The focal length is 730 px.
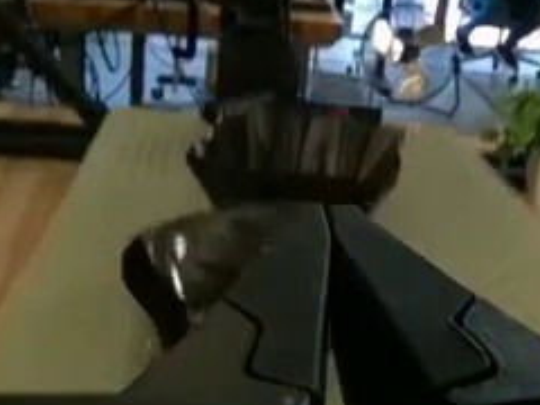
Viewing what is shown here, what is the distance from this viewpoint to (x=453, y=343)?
69mm

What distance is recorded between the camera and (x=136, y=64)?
2740mm

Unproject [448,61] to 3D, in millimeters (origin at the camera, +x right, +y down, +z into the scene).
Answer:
(1144, -901, 4629)

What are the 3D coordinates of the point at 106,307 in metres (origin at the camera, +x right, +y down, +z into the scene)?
(-0.056, 0.035, 0.259)

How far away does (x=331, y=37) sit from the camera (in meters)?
1.743

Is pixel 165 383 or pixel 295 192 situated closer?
pixel 165 383

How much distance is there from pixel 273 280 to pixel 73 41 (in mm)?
1956

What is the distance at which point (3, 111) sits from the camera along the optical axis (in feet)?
3.019

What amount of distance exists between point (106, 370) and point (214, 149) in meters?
0.124

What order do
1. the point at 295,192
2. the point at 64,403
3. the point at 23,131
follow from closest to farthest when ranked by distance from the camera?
1. the point at 64,403
2. the point at 295,192
3. the point at 23,131

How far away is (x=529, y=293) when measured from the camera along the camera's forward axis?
0.968ft

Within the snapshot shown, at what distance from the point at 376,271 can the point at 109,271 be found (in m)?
0.212

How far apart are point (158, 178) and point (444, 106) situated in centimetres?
400.2

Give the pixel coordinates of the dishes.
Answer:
(295, 147)

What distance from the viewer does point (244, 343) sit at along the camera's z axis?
0.067 m

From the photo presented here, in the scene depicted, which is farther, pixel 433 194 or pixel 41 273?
pixel 433 194

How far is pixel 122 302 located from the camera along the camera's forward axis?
0.864ft

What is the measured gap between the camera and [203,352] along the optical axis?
0.066m
